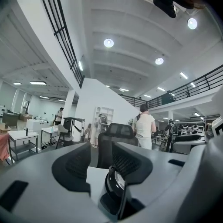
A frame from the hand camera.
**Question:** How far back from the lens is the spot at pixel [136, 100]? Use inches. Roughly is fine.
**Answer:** 233

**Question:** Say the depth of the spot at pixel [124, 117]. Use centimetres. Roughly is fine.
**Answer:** 379

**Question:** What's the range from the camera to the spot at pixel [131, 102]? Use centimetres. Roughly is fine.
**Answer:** 578

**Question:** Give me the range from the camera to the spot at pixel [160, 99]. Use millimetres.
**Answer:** 4698

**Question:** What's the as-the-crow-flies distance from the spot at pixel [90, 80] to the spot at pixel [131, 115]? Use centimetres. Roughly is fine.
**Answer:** 335

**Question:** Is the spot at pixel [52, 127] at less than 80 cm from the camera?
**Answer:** no

